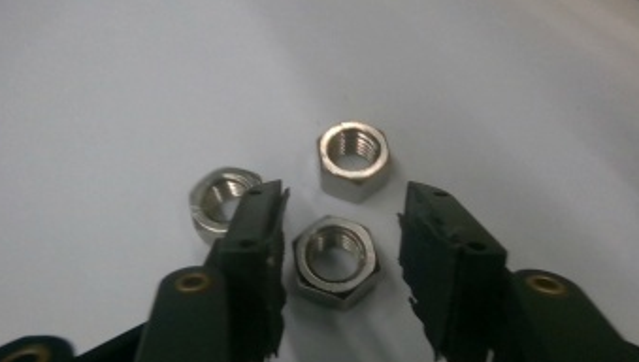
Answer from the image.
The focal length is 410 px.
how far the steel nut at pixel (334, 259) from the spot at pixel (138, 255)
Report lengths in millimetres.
57mm
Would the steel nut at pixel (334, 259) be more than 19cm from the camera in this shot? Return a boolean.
false
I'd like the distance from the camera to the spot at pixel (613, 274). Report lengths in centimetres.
11.0cm
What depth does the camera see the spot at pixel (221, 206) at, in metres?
0.118m
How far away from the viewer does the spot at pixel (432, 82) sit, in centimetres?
14.9cm
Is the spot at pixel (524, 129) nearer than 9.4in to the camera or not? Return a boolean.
true
